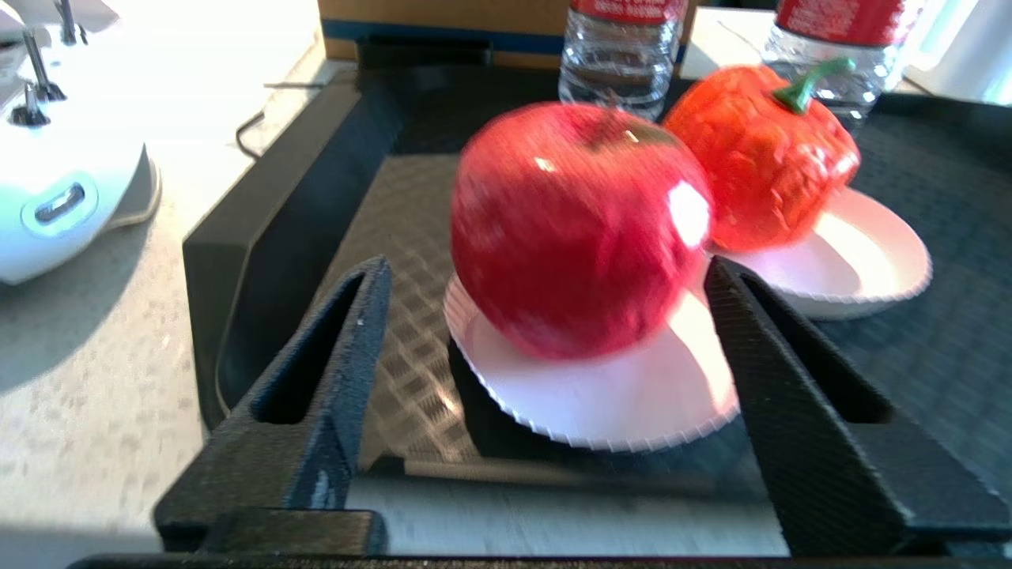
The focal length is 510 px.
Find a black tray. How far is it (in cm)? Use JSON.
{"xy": [262, 236], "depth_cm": 17.7}
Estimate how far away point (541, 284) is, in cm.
13.2
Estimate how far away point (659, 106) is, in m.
0.315
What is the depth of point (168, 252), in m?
0.215
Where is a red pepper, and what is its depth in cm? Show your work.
Position in the image: (759, 157)
Endpoints: (730, 66), (804, 238)
Span in pixels = sqrt((804 - 730)^2 + (238 - 66)^2) = 187 px
Actual span ≈ 7.4 cm
Depth = focal length * actual span / span in pixels = 510 * 7.4 / 187 = 20.2 cm
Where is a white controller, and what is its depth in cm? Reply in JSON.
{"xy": [62, 175], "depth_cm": 17.1}
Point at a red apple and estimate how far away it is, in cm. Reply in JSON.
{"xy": [581, 229], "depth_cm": 12.5}
